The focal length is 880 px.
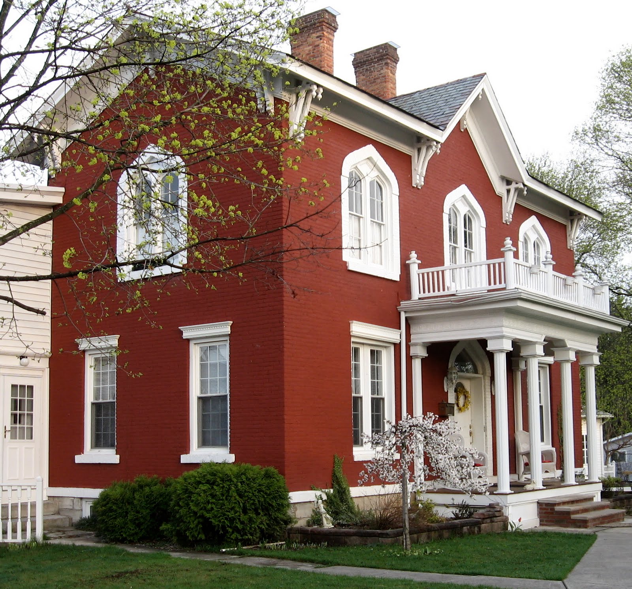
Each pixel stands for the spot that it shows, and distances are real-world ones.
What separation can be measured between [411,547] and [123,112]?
24.2 feet

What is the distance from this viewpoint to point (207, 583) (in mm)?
10164

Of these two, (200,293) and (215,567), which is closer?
(215,567)

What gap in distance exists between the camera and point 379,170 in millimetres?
17234

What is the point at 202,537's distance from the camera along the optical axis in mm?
13312

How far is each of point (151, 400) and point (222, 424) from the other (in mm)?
1736

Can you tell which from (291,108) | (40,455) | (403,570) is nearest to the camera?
(403,570)

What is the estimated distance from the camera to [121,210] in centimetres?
1744

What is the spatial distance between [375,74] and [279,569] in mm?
14327

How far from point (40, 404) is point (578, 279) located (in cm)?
1175

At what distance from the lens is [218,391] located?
15.5m

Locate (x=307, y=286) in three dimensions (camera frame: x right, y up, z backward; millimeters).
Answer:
(-146, 142, -15031)

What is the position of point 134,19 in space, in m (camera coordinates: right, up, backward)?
(-2.18, 3.30, -10.52)

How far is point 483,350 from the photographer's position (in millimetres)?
19891

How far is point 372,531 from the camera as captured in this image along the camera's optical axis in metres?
13.2

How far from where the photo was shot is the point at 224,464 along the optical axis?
13.8 meters

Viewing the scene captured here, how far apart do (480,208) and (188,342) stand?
8.18 m

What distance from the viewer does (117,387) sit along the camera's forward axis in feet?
55.9

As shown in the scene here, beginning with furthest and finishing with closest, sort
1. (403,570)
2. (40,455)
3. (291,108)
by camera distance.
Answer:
1. (40,455)
2. (291,108)
3. (403,570)

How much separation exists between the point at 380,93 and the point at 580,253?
64.3 feet

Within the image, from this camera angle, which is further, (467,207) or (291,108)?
(467,207)

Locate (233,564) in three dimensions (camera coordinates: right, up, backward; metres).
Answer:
(-1.09, -3.59, -11.60)
